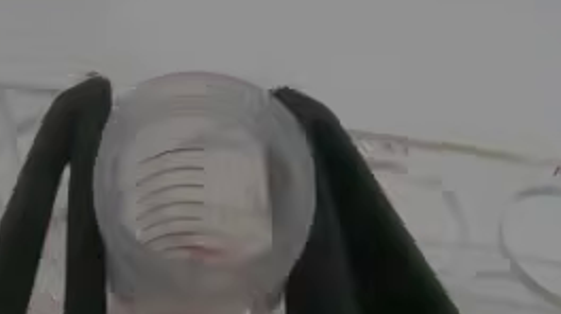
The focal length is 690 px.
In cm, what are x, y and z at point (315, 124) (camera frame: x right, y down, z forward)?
(0.5, -0.5, 11.3)

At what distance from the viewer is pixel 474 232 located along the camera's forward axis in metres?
0.24

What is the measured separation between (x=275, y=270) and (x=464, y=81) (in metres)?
0.21

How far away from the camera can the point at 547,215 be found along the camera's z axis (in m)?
0.25

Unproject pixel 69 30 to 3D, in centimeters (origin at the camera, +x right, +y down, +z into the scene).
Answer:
(-9.0, -5.4, 28.2)

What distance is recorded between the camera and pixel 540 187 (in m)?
0.26

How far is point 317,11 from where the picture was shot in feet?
1.00

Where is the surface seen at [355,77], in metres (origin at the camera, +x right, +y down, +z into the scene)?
(0.028, -0.031, 0.282)

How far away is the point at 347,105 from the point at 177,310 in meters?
0.18

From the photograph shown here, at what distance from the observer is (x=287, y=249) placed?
0.10 m

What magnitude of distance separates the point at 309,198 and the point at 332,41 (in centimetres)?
20.3

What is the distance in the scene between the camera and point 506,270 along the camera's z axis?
23.1cm

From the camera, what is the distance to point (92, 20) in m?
0.29

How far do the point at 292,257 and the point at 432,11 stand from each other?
9.32 inches

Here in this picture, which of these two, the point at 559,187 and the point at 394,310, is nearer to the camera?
the point at 394,310

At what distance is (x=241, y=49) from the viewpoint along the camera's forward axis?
0.938 ft

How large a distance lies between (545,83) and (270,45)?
0.344ft

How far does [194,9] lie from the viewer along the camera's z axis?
0.984 ft

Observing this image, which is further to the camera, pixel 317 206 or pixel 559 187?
pixel 559 187
